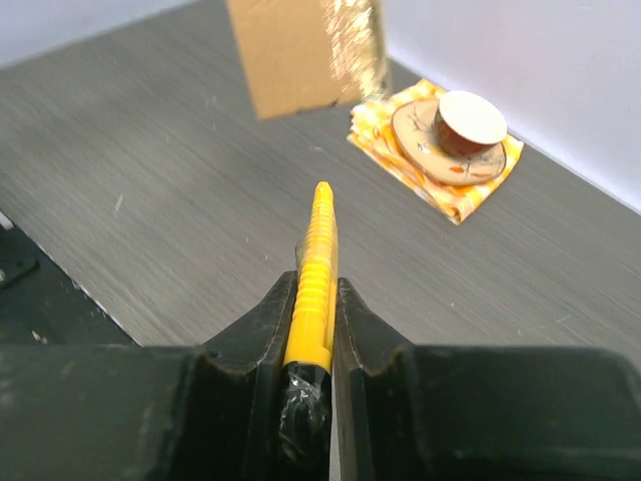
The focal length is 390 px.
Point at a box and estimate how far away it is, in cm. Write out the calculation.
Position in the image: (312, 54)
Edge pixels: (242, 60), (383, 36)
Size in pixels = √((383 - 242)² + (60 - 36)²) = 143 px
Physical size ≈ 10.0 cm
Depth = focal length · physical size / size in pixels = 390 · 10.0 / 143 = 27.3 cm
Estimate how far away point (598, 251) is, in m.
0.618
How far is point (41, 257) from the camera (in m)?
0.439
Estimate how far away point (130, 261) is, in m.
0.459
